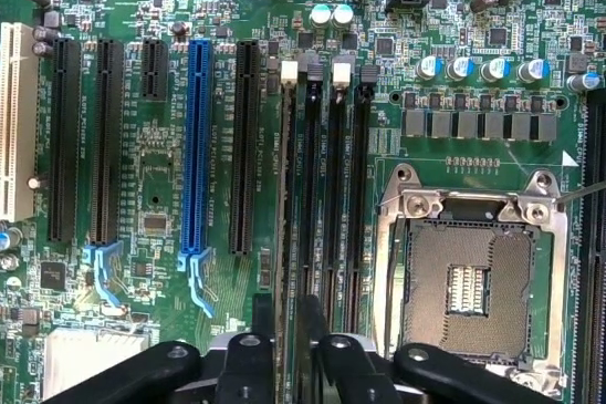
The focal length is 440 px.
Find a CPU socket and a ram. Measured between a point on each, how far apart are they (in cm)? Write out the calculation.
CPU socket: pixel (473, 277), depth: about 18.1 cm
Ram: pixel (283, 205), depth: about 18.6 cm
Gap across the image: about 8.5 cm
Depth gap = 18.6 - 18.1 = 0.5 cm
Straight-line distance = sqrt(gap across the image^2 + depth gap^2) = sqrt(8.5^2 + 0.5^2) = 8.5 cm
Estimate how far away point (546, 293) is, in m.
0.179
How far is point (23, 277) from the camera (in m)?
0.202
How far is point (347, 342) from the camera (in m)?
0.109
